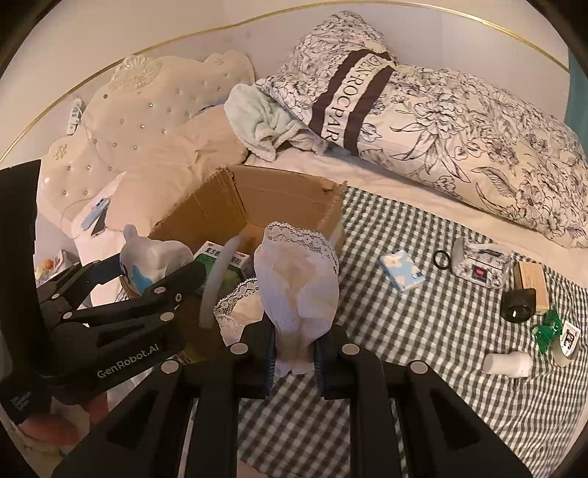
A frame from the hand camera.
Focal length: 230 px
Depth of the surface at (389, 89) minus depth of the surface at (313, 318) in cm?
By about 30.0 centimeters.
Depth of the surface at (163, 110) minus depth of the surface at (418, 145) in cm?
By about 53.1 centimeters.
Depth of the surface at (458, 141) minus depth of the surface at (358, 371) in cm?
By about 28.4 centimeters.
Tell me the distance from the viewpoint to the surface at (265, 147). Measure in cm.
I'd estimate 61.2 centimeters.
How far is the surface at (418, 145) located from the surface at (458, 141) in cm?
Just about 10.0 centimeters.
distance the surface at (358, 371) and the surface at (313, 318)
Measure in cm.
Around 3.1 centimeters, point to point.
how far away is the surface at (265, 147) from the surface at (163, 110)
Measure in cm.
Just about 82.8 centimeters.
